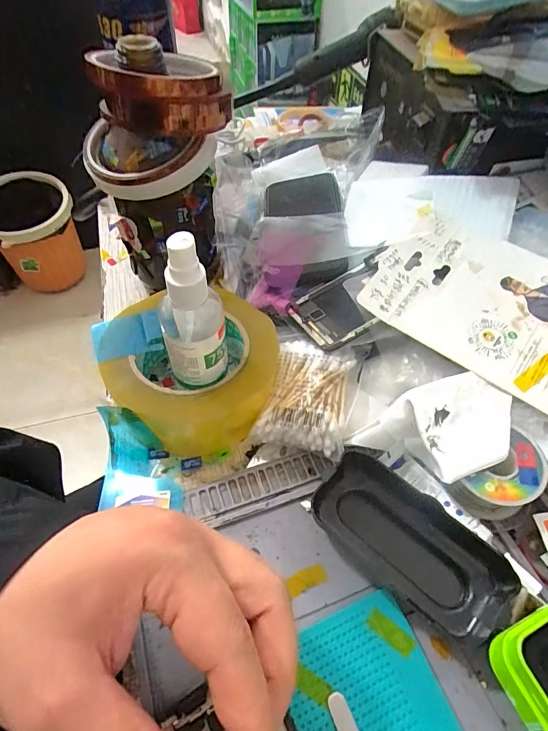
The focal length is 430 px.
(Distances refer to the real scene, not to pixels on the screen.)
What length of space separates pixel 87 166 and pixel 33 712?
0.991ft

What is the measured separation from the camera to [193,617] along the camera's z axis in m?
0.143

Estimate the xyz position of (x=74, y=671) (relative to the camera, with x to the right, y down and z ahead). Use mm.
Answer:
(-61, 94, 132)

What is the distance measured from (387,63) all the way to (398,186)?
18.2 cm

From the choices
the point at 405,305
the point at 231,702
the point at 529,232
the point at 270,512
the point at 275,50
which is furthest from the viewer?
the point at 275,50

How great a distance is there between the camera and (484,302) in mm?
304

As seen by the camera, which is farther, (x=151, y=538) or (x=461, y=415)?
(x=461, y=415)

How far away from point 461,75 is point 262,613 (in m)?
0.412

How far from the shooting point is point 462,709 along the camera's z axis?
0.700 ft

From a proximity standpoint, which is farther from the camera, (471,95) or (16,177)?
(16,177)

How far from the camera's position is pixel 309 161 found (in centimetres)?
46.9

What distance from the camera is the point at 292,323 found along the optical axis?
0.340 m

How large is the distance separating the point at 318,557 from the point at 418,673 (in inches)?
2.88

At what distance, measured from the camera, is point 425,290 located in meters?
0.314

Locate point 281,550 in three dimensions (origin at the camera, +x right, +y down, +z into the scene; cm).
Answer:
(0.4, 11.0, 25.6)

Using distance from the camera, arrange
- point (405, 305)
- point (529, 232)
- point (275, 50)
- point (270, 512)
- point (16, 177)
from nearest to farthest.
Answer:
1. point (270, 512)
2. point (405, 305)
3. point (529, 232)
4. point (16, 177)
5. point (275, 50)

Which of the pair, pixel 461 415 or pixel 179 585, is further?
pixel 461 415

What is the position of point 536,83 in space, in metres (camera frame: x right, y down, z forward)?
(0.203, -0.218, 0.332)

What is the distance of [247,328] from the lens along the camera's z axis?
308 millimetres

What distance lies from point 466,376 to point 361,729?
7.96 inches

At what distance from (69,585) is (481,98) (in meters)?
0.409

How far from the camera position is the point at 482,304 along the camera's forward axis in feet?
0.999

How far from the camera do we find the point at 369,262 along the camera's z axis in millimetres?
359
